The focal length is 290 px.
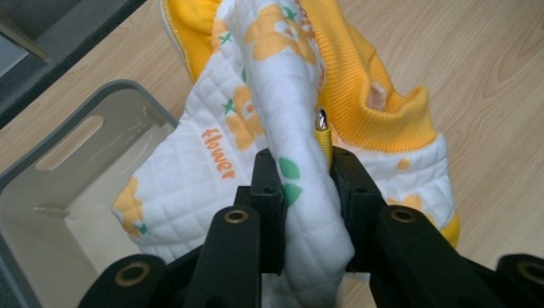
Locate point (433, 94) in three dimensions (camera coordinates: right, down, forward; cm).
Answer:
(18.8, -6.9, 33.5)

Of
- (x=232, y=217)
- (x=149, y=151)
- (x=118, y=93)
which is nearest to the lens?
(x=232, y=217)

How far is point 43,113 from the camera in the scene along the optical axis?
0.414m

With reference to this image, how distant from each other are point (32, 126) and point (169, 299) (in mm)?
475

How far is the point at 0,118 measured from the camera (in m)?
1.217

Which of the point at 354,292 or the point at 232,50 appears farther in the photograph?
the point at 354,292

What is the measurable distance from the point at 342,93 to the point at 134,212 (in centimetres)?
9.4

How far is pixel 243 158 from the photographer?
0.359ft

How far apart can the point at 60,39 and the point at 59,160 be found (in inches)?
50.00

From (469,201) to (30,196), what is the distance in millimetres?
462

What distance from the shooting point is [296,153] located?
8.0cm

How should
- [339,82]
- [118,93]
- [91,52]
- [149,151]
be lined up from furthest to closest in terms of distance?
[91,52] → [149,151] → [118,93] → [339,82]

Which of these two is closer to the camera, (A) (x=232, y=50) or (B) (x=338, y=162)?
(B) (x=338, y=162)

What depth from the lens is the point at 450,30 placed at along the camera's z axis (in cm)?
35.6

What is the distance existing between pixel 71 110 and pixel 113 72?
0.078m

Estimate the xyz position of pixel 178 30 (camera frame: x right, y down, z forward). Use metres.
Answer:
(-0.049, -0.065, 0.153)

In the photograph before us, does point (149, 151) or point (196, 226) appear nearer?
point (196, 226)

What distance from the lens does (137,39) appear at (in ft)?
1.410

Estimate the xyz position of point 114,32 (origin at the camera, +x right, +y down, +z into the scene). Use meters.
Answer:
(-0.239, -0.184, 0.441)

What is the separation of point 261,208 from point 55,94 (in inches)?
18.76

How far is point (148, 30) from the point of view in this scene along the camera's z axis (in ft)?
1.416

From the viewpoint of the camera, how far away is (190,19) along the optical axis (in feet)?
0.481

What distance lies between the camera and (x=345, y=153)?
104 millimetres
